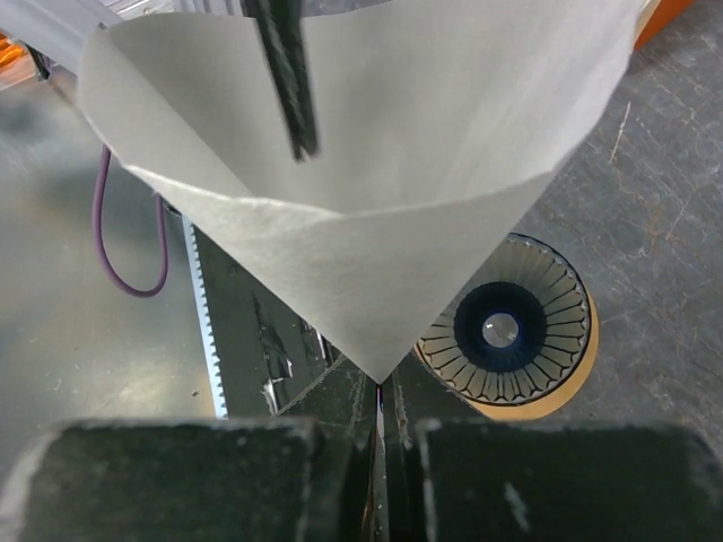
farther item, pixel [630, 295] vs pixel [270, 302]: Pixel [270, 302].
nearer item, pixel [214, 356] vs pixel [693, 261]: Pixel [693, 261].
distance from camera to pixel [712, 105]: 442 mm.
